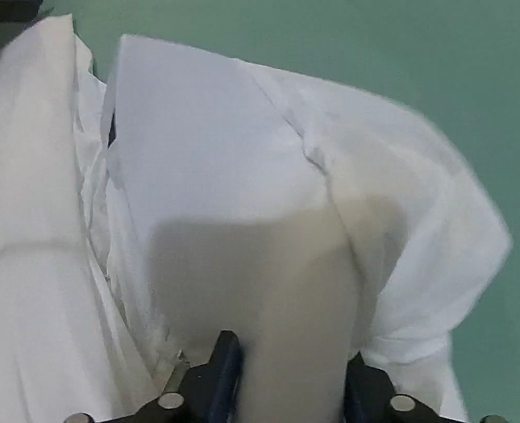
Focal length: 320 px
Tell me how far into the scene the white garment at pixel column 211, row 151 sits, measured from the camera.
approx. 123 millimeters

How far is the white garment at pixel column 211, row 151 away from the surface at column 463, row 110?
approx. 119 millimeters

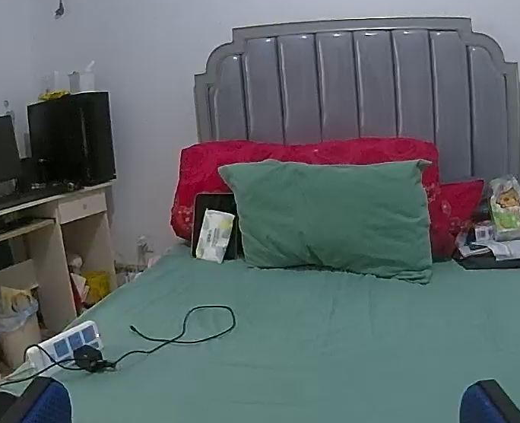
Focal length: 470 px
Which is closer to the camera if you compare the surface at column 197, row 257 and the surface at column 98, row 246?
the surface at column 197, row 257

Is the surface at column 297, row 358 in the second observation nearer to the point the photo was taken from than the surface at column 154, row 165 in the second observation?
yes

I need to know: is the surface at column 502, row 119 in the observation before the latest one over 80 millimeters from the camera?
yes

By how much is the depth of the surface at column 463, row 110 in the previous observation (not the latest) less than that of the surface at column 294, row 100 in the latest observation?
1879 millimeters

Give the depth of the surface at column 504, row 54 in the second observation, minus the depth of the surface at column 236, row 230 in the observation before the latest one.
1665 millimeters

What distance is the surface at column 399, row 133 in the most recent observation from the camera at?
approx. 1917 millimeters

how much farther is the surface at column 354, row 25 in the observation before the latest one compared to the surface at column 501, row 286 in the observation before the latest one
approx. 36 millimeters

